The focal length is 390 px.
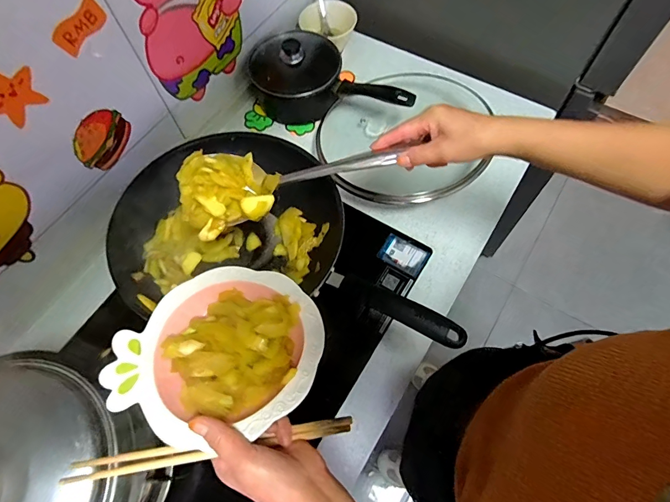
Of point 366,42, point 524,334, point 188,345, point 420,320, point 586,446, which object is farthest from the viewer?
point 524,334

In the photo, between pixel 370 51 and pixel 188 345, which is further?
pixel 370 51

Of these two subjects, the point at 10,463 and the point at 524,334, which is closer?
the point at 10,463

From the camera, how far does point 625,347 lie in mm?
334

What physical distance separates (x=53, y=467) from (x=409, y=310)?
0.41 metres

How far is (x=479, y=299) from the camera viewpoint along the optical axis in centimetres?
155.2

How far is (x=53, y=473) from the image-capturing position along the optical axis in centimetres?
39.4

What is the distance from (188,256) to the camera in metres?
0.62

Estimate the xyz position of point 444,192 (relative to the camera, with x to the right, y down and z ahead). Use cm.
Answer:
(19.0, -10.2, 68.6)

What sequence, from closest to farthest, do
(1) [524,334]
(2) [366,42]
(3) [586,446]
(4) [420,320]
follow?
(3) [586,446] → (4) [420,320] → (2) [366,42] → (1) [524,334]

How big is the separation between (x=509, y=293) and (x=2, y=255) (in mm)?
1517

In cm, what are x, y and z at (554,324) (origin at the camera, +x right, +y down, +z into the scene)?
(83.0, 28.0, 149.7)

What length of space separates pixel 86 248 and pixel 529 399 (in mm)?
710

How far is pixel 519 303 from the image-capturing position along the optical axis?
1526mm

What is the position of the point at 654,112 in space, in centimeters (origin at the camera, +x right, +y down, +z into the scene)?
(169.7, -73.5, 209.7)

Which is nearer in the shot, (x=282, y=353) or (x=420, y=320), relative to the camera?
(x=282, y=353)

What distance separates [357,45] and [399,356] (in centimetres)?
73.9

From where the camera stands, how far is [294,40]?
78.1 cm

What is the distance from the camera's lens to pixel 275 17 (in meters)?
0.92

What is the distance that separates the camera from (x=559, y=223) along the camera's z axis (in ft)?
5.12

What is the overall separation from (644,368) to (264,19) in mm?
960

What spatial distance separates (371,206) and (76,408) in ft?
1.74

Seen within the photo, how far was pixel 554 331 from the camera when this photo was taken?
1.49m
